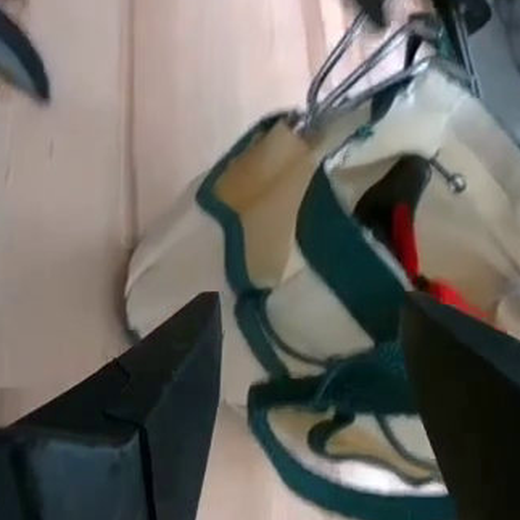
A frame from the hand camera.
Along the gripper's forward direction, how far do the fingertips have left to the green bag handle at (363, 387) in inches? 0.9 inches.
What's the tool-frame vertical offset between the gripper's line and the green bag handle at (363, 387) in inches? Down by 1.4 inches.
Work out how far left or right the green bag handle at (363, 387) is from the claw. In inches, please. Right by 0.5 inches.
